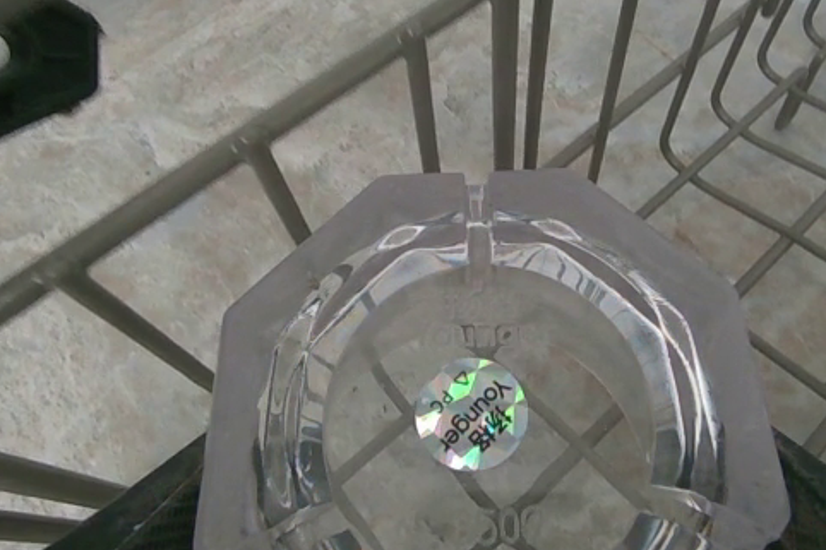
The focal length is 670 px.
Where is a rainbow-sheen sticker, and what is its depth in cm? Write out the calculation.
Pixel: (472, 410)
Edge pixels: (434, 454), (513, 375)
Span in pixels = sqrt((513 - 434)^2 + (454 - 375)^2) = 112 px
Real span ≈ 1.5 cm
Depth = focal length * real span / span in pixels = 670 * 1.5 / 112 = 9.0 cm
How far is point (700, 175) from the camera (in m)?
0.28
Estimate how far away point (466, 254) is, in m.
0.09
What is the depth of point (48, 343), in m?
0.25
